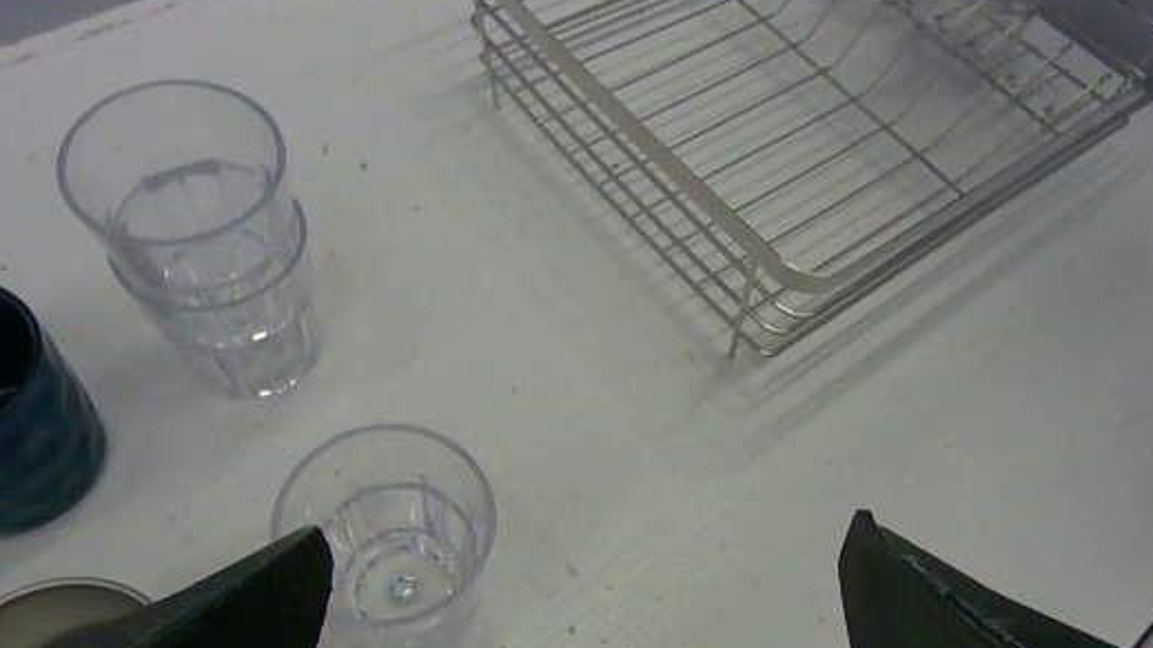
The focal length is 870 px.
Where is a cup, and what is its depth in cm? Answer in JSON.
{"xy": [171, 165], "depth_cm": 37.3}
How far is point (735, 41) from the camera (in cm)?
62.3
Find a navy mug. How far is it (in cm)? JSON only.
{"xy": [5, 424], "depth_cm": 33.5}
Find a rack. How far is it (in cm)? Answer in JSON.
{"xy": [788, 96], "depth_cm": 60.1}
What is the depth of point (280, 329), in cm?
40.2
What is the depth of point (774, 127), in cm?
58.5
